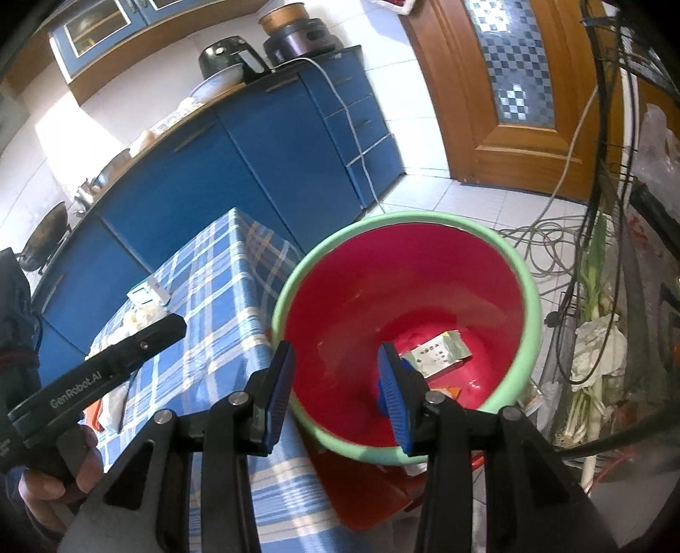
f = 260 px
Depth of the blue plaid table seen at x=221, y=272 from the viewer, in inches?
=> 12.7 in
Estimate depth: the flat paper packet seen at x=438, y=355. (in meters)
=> 0.374 m
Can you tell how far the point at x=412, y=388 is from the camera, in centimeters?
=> 8.4 cm
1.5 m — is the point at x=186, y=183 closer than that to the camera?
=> yes
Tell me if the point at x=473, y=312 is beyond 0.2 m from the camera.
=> yes
